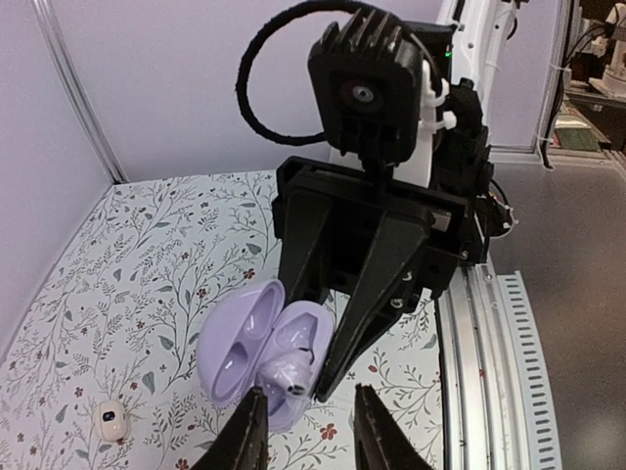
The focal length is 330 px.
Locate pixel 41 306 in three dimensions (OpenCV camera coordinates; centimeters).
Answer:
(-50.6, 14.4, 47.8)

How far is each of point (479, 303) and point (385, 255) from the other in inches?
12.87

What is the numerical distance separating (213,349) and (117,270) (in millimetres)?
525

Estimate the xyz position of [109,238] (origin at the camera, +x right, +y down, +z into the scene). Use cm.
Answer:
(-40.3, 1.6, 58.7)

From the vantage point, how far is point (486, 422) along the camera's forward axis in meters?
0.28

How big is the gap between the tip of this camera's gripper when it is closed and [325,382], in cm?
2.0

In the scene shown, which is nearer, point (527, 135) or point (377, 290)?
point (377, 290)

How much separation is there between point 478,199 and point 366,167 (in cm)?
36.5

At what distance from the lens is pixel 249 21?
0.51 meters

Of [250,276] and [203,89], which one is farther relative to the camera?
[203,89]

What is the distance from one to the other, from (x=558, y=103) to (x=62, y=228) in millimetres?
1073

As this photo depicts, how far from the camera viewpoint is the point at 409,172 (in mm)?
155

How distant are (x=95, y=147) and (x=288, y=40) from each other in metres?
0.55

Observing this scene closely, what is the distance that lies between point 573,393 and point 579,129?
26.18 inches

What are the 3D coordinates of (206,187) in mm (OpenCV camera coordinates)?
(-210, -88, 655)

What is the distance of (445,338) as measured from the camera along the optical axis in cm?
36.1

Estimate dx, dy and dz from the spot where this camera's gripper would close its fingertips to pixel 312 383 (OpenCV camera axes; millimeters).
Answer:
(0, -3, 7)

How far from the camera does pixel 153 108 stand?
0.65 metres

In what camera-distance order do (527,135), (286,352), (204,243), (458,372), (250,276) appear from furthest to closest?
1. (527,135)
2. (204,243)
3. (250,276)
4. (458,372)
5. (286,352)

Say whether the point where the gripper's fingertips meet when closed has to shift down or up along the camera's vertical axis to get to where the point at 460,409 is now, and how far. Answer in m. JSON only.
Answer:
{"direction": "down", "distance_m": 0.140}

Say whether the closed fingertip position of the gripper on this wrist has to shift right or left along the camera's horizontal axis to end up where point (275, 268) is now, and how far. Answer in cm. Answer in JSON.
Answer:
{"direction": "left", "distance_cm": 5.0}

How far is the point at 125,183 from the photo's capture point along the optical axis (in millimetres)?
800

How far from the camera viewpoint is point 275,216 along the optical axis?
185 millimetres

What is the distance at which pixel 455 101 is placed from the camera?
23.6cm

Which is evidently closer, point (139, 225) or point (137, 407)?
point (137, 407)

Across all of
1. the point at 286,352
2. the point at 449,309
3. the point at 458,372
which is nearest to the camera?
the point at 286,352

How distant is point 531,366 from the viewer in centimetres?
30.9
